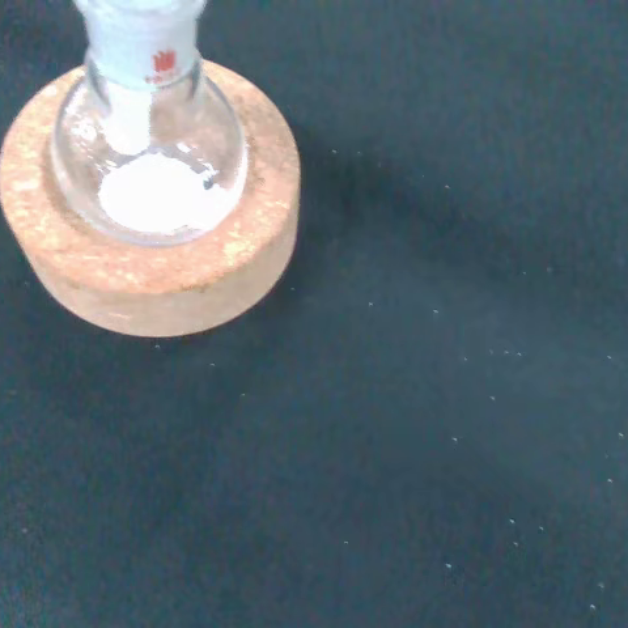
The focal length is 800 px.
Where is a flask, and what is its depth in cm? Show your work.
Position in the image: (147, 144)
Endpoints: (55, 122), (241, 122)
Size in the image = 241 - 55 = 186 px
Actual size ~ 4.6 cm
Depth = focal length * actual size / size in the image = 800 * 4.6 / 186 = 19.8 cm
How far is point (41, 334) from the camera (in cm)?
22.6
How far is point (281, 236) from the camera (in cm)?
22.3
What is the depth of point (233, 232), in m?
0.21
